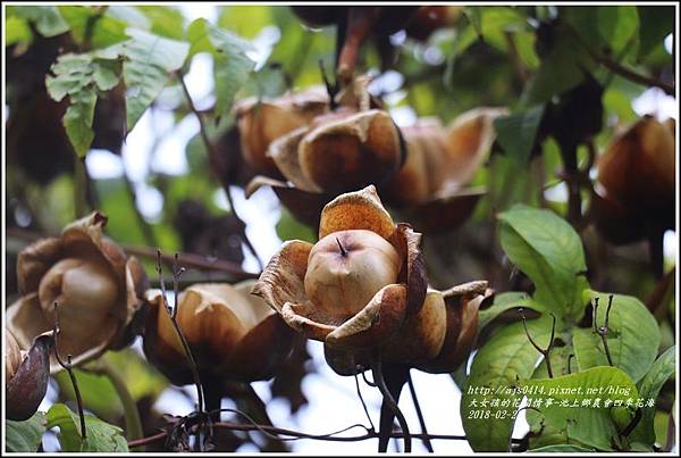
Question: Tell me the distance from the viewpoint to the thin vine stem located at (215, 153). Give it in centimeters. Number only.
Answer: 76.1

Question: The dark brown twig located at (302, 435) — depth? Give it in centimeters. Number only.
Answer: 57.4

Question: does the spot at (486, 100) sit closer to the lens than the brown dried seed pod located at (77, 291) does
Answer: No.

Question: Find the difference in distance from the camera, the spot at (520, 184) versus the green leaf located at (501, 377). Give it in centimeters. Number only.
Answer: 26.3

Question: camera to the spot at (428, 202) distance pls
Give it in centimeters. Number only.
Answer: 73.4

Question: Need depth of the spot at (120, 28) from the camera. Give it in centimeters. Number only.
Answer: 72.3

